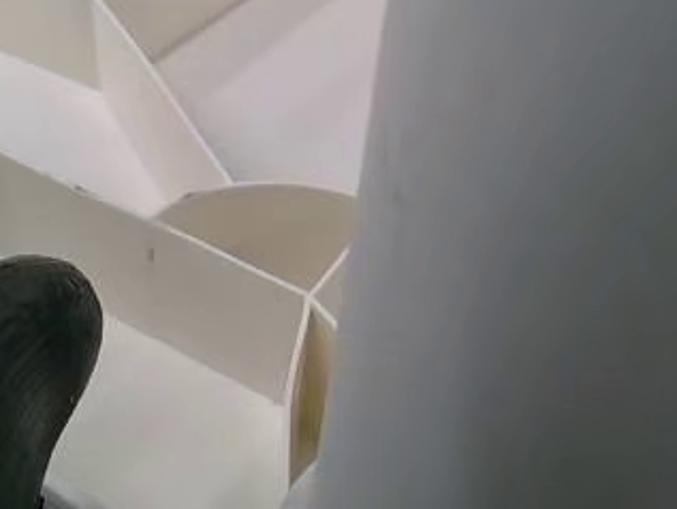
how about the surface at (329, 499), is it farther than 6 centimetres from the camera
Options: No | Yes
Answer: Yes
I want to know how far the surface at (329, 499) is from the surface at (203, 383).
Options: 7.6 centimetres | 4.1 centimetres | 2.2 centimetres | 1.2 centimetres
Answer: 7.6 centimetres
camera to the surface at (75, 304) distance pls
Options: 8.6 centimetres | 6.0 centimetres | 12.4 centimetres
Answer: 8.6 centimetres
Answer this for the image: the surface at (203, 383) closer to the camera than the surface at (45, 426)?
Options: No | Yes
Answer: No
How much distance lies between the surface at (45, 426) and the surface at (75, 304), point to point (cm)?
Answer: 1.5 centimetres
What is the distance between the camera and the surface at (169, 362)?
Options: 55.4 centimetres | 7.7 centimetres | 28.7 centimetres | 14.9 centimetres
Answer: 14.9 centimetres
How far off is the surface at (265, 298) from whoever took this picture?
Options: 14.2 centimetres | 6.5 centimetres | 3.0 centimetres
Answer: 14.2 centimetres
